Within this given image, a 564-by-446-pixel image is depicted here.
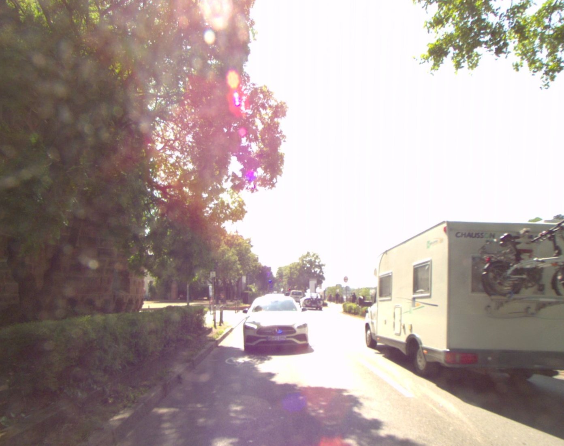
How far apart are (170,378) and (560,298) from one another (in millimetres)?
5826

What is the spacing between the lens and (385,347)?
306 inches

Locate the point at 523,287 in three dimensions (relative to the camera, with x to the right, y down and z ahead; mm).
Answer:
(2982, 815, 4561)

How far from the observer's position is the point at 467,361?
453 cm

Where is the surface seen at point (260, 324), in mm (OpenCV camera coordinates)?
(-588, 2744, 9592)

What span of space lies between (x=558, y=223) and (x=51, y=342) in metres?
6.38

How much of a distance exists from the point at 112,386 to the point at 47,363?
54.3 inches

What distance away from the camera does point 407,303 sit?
6885mm

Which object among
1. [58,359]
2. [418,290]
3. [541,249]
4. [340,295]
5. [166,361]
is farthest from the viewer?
[340,295]

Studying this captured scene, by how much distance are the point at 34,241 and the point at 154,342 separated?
294cm

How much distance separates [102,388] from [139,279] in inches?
447

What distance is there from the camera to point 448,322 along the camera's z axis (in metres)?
5.19

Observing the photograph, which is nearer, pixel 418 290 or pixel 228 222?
pixel 418 290

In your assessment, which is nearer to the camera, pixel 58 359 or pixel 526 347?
pixel 58 359

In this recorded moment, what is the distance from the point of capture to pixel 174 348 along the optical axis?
28.3 ft

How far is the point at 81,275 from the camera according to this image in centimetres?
1526

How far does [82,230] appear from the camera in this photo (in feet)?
51.4

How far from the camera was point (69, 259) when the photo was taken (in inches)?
596

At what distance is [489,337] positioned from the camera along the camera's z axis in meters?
4.46

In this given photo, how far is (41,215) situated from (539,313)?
6148 millimetres

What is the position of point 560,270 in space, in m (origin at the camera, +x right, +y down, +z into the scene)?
(3.09, 0.55, 4.15)

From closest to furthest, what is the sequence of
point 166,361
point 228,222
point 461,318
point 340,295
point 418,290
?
point 461,318 → point 418,290 → point 166,361 → point 228,222 → point 340,295
